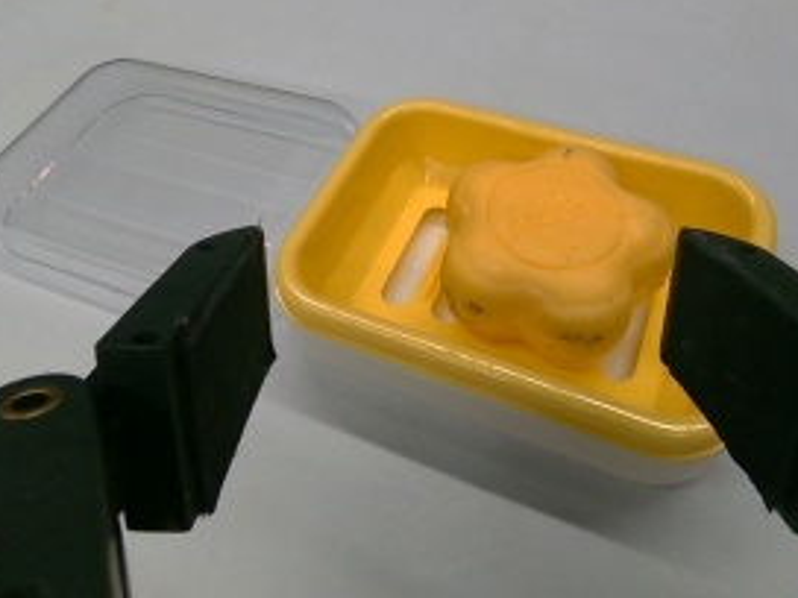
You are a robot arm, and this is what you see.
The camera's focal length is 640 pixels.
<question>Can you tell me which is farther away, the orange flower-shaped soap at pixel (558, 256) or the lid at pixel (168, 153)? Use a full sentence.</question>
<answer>Of the orange flower-shaped soap at pixel (558, 256) and the lid at pixel (168, 153), the more remote from the camera is the lid.</answer>
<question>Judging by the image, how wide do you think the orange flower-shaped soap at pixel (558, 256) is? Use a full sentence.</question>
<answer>Edge to edge, the orange flower-shaped soap at pixel (558, 256) spans 5.9 cm.</answer>
